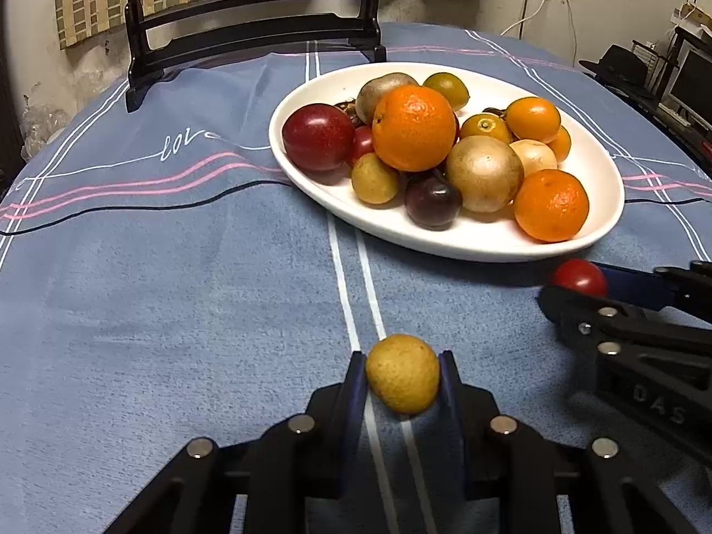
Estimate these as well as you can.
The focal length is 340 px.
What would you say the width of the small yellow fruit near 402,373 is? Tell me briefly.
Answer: It's about 2.8 centimeters across.
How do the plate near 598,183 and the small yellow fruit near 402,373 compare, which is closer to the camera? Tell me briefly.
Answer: Closer: the small yellow fruit
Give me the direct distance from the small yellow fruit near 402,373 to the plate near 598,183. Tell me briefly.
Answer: It's about 20.9 centimeters.
